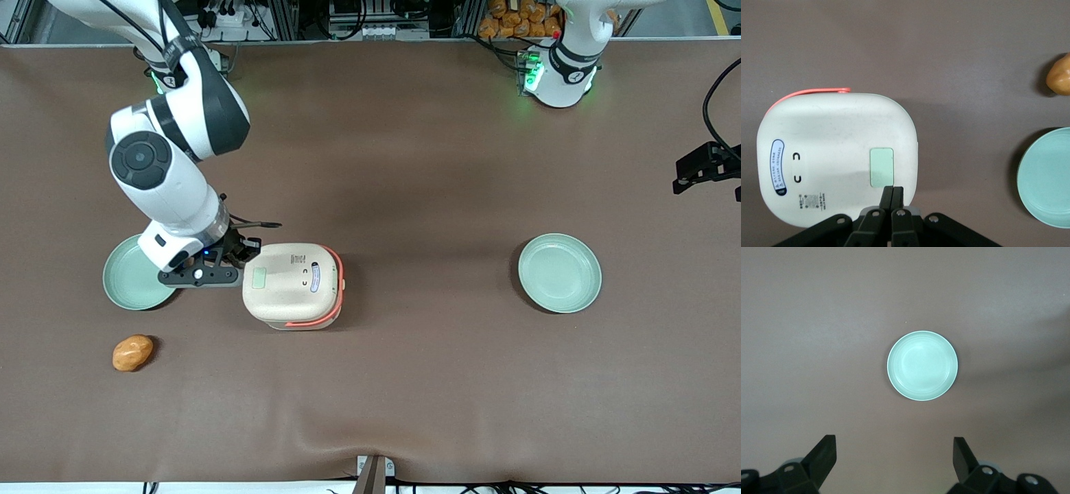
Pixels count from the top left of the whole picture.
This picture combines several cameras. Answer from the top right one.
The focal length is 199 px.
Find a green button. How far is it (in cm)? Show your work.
Pixel: (882, 166)
Edges: (881, 147), (881, 188)
Size in the image = 188 − 147 = 41 px
True size ≈ 4.5 cm
Depth = focal length × true size / size in the image = 199 × 4.5 / 41 = 21.8 cm
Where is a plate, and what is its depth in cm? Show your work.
Pixel: (1047, 177)
Edges: (1043, 135), (1043, 222)
Size in the image = 222 − 135 = 87 px
True size ≈ 17.3 cm
Depth = focal length × true size / size in the image = 199 × 17.3 / 87 = 39.6 cm
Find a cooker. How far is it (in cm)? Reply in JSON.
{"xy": [836, 160], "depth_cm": 21.6}
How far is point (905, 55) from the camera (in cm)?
38.4
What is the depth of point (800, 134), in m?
0.216
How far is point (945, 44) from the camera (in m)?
0.381
